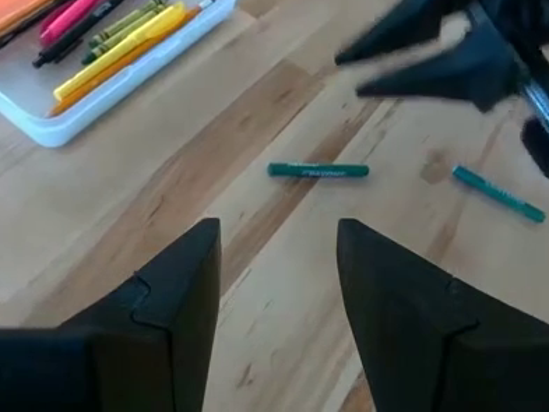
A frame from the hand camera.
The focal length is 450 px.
- How far into the scene is the teal pen at (465, 175), counting from the camera?
- approx. 34.8 cm
- Tell me if the teal pen at (465, 175) is further right than the fingers.
- yes
